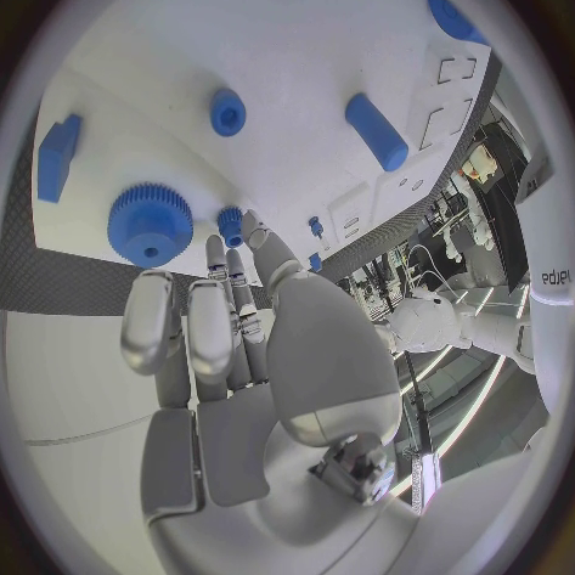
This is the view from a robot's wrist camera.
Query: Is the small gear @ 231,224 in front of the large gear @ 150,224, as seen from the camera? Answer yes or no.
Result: No.
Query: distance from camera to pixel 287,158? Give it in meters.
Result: 0.094
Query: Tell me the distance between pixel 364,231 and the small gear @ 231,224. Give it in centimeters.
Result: 25.0
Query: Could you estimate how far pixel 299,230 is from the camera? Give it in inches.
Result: 7.7
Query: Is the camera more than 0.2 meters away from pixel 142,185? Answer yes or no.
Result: No.
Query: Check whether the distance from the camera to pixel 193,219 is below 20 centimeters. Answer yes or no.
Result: Yes.
